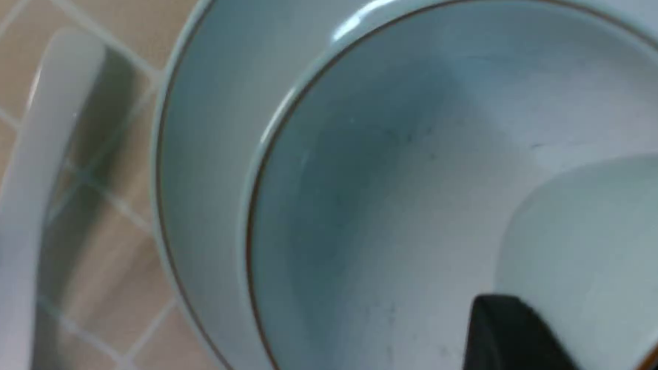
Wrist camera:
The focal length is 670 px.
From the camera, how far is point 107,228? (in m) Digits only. 0.212
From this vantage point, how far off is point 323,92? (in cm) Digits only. 20.2
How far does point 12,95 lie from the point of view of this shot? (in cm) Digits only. 20.9
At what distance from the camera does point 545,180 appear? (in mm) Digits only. 208
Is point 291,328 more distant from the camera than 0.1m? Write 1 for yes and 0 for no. 1
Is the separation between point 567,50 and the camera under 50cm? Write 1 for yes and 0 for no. 1
